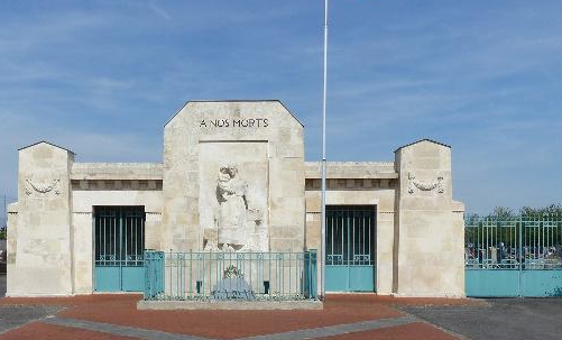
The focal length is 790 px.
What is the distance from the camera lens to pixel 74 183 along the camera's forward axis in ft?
69.3

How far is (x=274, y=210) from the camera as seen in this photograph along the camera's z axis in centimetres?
1988

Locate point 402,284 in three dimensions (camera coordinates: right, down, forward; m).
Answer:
(3.12, 2.95, 20.80)

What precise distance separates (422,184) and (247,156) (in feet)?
15.3

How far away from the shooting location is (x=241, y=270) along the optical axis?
1853 centimetres

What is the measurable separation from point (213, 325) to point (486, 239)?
9.58 m

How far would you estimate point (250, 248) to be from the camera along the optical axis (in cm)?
1922

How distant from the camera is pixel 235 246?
18881 mm

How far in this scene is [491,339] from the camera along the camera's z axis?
1350 centimetres

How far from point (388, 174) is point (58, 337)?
10650 millimetres

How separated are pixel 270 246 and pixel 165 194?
296 cm

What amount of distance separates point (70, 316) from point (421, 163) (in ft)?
32.4

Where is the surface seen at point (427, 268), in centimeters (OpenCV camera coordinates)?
(379, 255, 2084)

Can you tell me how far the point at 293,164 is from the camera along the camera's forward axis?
19.9 metres

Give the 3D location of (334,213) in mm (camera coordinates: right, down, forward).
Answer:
(1466, 1195, 21870)

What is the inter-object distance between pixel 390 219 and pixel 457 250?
73.2 inches

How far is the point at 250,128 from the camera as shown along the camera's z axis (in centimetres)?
1995

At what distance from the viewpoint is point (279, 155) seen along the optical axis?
19.9 meters
